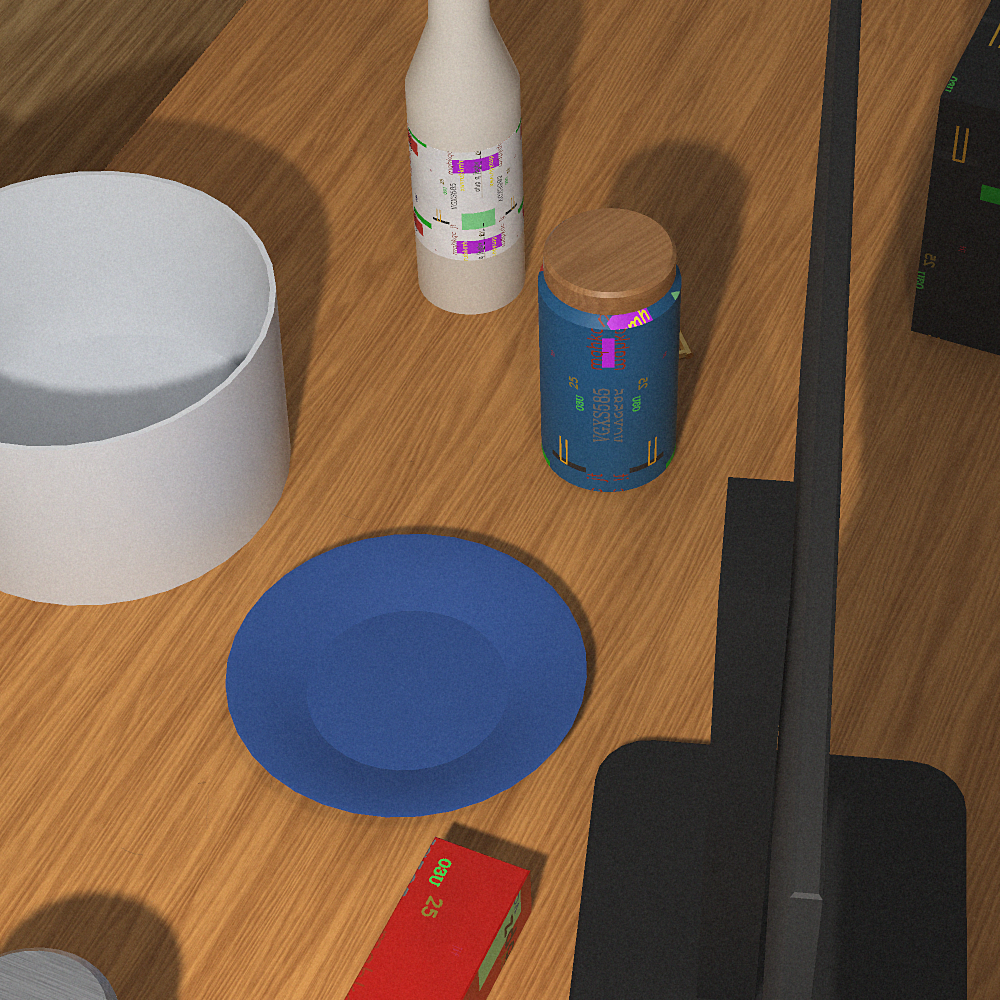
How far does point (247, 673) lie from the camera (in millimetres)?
1209

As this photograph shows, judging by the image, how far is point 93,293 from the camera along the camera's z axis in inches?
53.76

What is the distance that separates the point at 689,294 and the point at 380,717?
1.101 feet

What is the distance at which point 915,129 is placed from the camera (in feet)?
4.899

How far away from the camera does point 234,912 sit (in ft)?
3.732

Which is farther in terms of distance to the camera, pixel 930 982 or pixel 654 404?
pixel 654 404

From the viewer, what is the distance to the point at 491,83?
1292mm

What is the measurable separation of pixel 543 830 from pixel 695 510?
212mm

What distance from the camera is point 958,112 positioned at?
126.1 centimetres

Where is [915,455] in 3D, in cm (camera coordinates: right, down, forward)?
(21.6, -2.3, 131.6)

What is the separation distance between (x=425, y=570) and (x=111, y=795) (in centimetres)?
19.2

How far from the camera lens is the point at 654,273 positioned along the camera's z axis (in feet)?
3.963

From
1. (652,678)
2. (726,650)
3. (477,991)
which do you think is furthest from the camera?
(652,678)

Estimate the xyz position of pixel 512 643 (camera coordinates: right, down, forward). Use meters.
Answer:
(0.006, 0.070, 1.229)

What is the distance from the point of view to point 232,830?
3.831 ft

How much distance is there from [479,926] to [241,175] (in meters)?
0.560

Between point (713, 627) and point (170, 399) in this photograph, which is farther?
point (170, 399)

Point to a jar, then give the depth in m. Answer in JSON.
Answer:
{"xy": [609, 349], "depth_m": 1.221}
